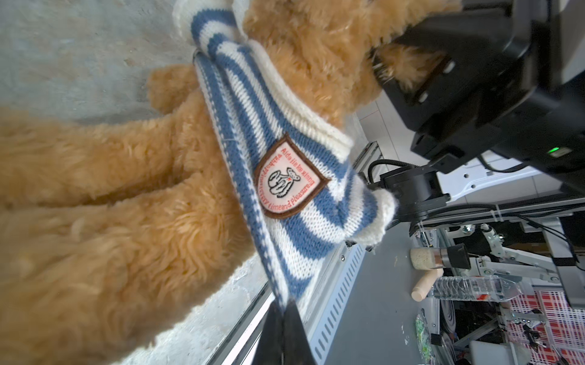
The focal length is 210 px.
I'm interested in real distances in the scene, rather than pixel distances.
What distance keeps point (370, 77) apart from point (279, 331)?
0.164 meters

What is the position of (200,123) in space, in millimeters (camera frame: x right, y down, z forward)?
(-52, -31, 115)

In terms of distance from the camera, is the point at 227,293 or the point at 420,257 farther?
the point at 420,257

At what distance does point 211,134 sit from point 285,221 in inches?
2.46

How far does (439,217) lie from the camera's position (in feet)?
2.084

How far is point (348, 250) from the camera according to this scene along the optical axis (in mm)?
385

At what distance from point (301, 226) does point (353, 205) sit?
0.030 metres

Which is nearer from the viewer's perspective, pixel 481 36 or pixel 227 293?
pixel 481 36

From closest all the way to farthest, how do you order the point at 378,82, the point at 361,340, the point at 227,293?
the point at 378,82, the point at 227,293, the point at 361,340

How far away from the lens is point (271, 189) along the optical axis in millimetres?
96

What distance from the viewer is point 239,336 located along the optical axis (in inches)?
7.77

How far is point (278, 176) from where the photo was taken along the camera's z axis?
9.8 centimetres

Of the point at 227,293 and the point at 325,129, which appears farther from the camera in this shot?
the point at 227,293

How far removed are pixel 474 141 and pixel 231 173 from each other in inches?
5.29

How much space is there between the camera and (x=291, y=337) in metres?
0.067

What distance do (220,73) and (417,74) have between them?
0.127 metres

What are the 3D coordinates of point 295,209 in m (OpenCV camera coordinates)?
(0.001, 0.012, 0.095)

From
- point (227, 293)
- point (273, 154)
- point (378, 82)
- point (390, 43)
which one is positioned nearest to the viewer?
point (273, 154)

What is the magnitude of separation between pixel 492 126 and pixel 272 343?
14.1 cm

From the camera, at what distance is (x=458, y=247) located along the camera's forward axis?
576 mm

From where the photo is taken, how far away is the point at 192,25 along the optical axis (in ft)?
0.392

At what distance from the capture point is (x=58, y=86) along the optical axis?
150 mm

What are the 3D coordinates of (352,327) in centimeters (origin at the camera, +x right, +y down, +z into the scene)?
(10.1, 22.8, 33.6)
